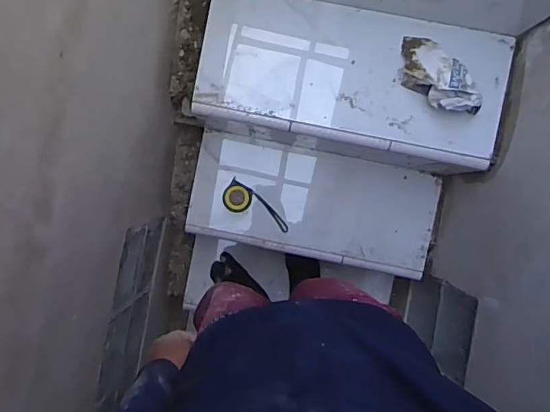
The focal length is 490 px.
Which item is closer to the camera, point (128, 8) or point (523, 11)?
point (128, 8)

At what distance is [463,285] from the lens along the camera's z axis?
101.4 centimetres

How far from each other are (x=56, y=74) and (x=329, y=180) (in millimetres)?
763

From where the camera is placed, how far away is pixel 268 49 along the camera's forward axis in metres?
0.93

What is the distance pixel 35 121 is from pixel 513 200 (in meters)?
0.76

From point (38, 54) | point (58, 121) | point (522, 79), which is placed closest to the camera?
point (38, 54)

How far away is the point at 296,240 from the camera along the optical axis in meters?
1.20

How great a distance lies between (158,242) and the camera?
1248 millimetres

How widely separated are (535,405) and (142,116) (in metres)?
0.76

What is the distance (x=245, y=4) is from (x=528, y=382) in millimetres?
799

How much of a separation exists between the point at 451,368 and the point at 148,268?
72.8 centimetres

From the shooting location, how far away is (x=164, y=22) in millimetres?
892

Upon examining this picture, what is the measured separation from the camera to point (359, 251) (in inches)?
46.46

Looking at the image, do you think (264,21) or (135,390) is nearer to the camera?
(135,390)

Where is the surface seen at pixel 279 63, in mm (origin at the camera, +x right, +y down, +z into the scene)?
(9, -275, 936)

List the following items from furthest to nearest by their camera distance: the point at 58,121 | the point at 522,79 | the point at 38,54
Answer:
the point at 522,79, the point at 58,121, the point at 38,54

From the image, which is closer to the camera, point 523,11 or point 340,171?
point 523,11

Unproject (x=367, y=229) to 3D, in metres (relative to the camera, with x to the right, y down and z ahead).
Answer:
(0.221, 0.056, 1.178)

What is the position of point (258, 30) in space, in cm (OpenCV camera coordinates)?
(-3.2, -33.9, 93.4)

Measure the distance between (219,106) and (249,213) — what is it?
1.065 ft

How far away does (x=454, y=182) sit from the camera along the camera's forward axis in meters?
1.12

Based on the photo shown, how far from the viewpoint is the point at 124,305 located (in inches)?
41.03

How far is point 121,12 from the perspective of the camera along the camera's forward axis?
0.67 meters
